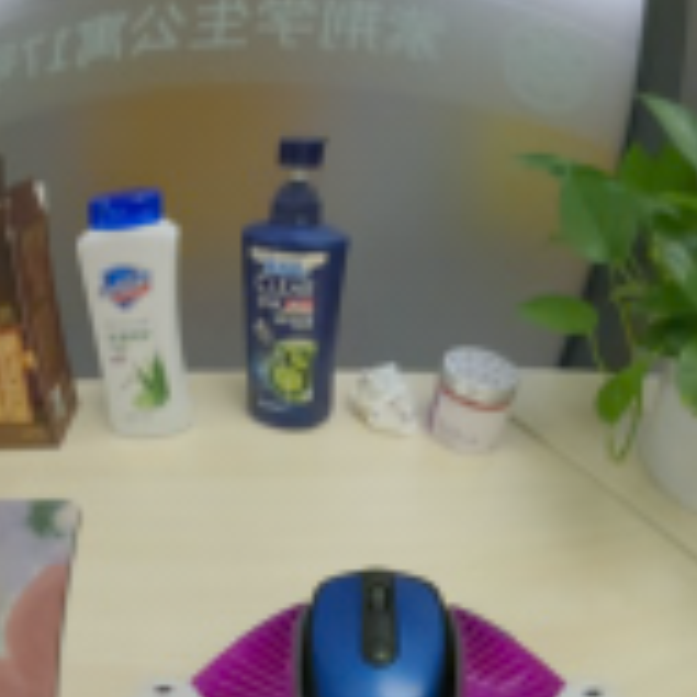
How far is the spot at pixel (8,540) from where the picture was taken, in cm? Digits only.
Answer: 26.8
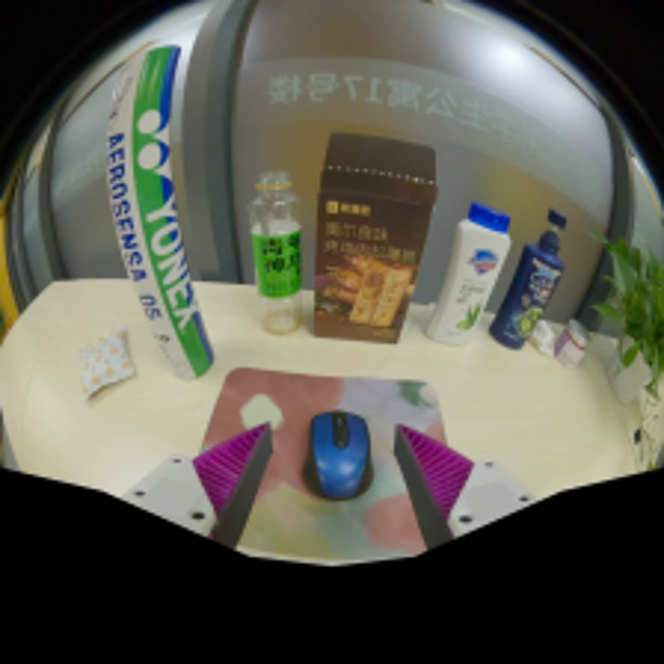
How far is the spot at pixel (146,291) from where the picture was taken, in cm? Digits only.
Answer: 19.8
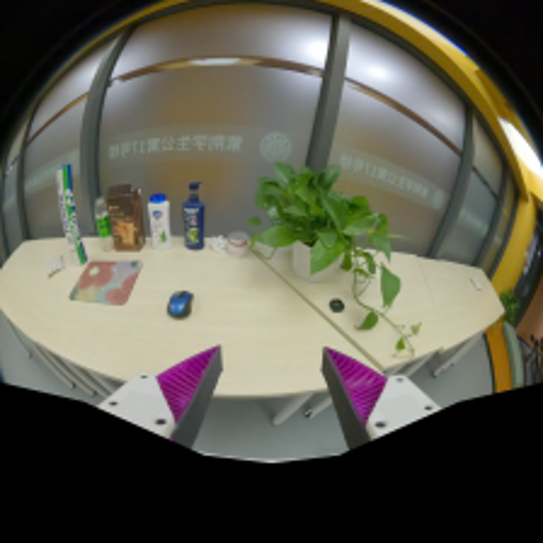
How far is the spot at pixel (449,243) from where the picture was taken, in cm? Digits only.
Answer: 112.0
